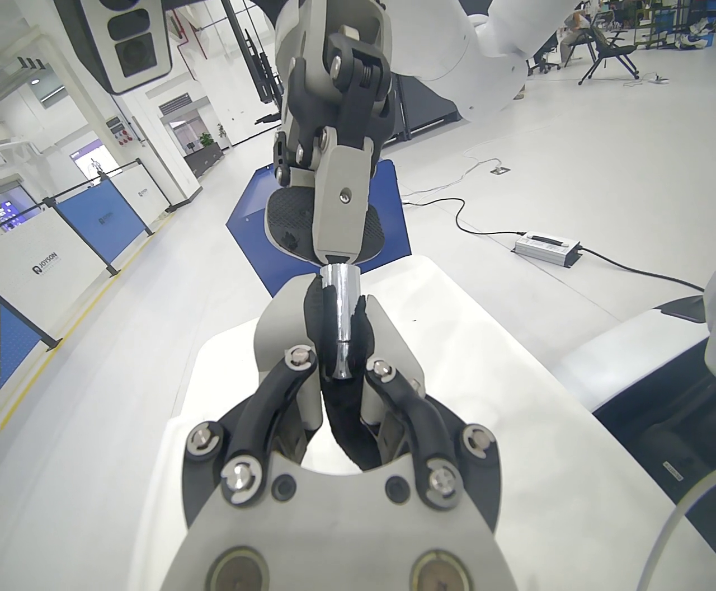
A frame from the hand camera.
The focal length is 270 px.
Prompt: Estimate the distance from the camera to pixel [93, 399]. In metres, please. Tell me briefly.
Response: Looks like 1.65 m.

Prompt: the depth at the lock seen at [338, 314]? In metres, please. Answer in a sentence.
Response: It's 0.12 m away.

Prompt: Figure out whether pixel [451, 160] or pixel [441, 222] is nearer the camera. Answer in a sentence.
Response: Pixel [441, 222] is nearer.

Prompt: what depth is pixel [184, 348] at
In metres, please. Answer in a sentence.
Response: I'd estimate 1.73 m.

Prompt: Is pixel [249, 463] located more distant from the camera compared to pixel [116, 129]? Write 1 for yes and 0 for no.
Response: 0

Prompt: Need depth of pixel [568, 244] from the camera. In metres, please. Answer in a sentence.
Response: It's roughly 1.24 m from the lens.

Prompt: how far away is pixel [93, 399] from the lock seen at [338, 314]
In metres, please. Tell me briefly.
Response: Straight line: 2.32 m.

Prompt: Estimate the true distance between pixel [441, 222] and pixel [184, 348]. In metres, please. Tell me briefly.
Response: roughly 1.96 m

